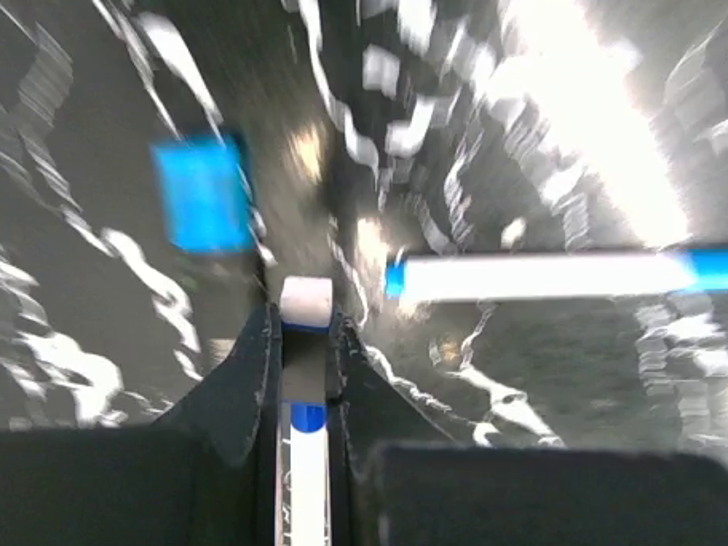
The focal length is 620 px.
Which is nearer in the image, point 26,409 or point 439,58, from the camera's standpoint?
point 439,58

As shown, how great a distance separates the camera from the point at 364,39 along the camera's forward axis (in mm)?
194

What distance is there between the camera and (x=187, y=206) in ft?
0.666

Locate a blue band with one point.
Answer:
(205, 195)

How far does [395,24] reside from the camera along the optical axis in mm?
192

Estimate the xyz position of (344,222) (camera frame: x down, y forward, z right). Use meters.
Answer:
(-0.018, 0.219, -0.007)

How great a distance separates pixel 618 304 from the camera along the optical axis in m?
0.226

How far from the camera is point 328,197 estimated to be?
0.706 feet

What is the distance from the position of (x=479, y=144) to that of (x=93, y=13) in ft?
0.440

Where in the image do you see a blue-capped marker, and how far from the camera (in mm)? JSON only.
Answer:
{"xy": [588, 273], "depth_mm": 217}

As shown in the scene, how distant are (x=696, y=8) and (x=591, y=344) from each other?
0.115m

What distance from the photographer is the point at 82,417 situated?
0.851ft

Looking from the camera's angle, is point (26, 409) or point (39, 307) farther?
point (26, 409)

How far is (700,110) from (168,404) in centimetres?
22.0

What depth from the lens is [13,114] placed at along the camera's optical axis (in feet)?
0.683

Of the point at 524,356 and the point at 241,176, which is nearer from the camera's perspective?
the point at 241,176

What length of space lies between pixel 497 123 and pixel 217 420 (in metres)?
0.152

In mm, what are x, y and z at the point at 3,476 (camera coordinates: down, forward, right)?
(11, 31, -19)

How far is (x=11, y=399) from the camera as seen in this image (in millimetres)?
258
